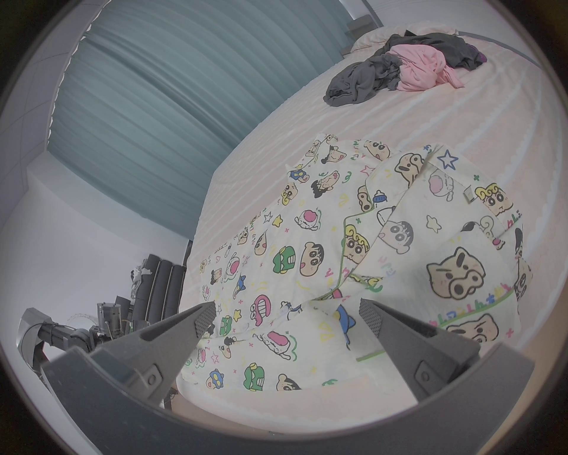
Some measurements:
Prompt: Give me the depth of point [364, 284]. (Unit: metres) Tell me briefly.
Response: Depth: 0.146 m.

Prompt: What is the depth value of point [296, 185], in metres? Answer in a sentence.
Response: It's 0.310 m away.

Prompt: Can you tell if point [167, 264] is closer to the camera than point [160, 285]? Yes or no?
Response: No.

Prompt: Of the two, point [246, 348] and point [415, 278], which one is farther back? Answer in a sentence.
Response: The more distant is point [246, 348].

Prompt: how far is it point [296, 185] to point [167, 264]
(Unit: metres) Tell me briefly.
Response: About 2.132 m, straight-line.

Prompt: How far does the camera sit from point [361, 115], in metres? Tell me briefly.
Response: Estimated at 0.300 m.

